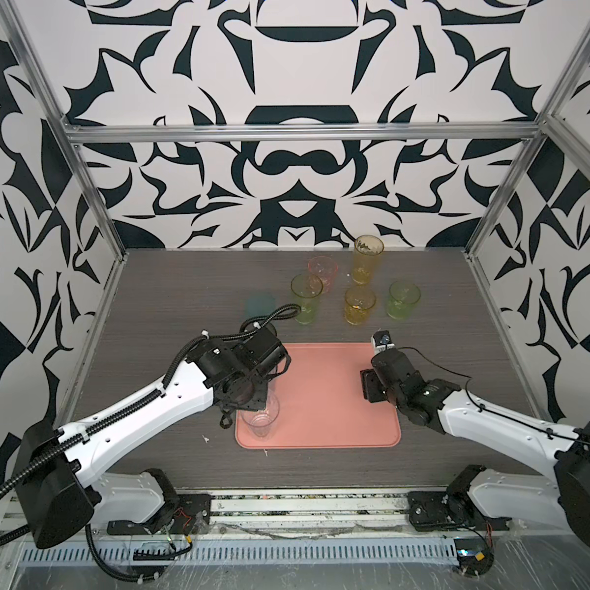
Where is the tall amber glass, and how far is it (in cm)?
(366, 259), 111.8 cm
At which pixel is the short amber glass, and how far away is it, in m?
(358, 304), 1.078 m
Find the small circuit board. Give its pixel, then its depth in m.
(475, 559), 0.715 m
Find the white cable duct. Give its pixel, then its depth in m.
(312, 554), 0.716 m
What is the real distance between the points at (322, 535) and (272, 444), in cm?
20.1
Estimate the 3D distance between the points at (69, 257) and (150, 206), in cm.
28.1
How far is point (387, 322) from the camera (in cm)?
107.8
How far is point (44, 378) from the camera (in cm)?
90.5
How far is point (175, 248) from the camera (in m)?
1.29
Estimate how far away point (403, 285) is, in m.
1.05
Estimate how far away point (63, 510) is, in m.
0.41
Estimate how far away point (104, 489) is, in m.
0.50
